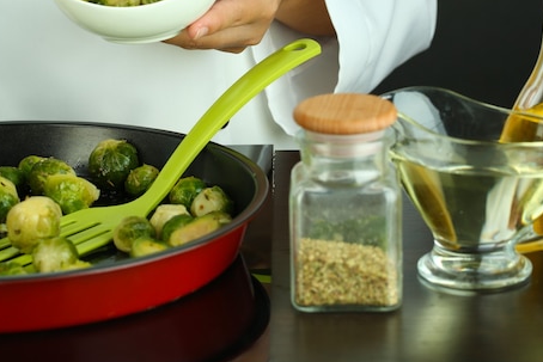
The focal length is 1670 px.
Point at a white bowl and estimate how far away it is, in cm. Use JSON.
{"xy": [150, 13], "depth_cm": 93.2}
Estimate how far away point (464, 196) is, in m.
0.811
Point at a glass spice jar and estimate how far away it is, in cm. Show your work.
Pixel: (345, 206)
Endpoints: (345, 93), (345, 308)
Span in the image = 308 - 93 = 215 px
Actual span ≈ 10.2 cm
Distance from the camera = focal length * actual span / span in the image = 1670 * 10.2 / 215 = 79.2 cm
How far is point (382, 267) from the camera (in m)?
0.793
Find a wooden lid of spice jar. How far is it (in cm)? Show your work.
Pixel: (345, 114)
Endpoints: (293, 115), (396, 112)
Span in the image = sqrt((396 - 293)^2 + (115 - 112)^2) = 103 px
Actual span ≈ 4.8 cm
Distance from the camera = focal length * actual span / span in the image = 1670 * 4.8 / 103 = 77.8 cm
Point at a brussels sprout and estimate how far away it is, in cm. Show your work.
Pixel: (32, 222)
Endpoints: (10, 240), (56, 203)
Span in the image = sqrt((56 - 10)^2 + (240 - 203)^2) = 59 px
Actual span ≈ 3.1 cm
Distance from the camera = focal length * actual span / span in the image = 1670 * 3.1 / 59 = 87.7 cm
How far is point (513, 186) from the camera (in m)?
0.806
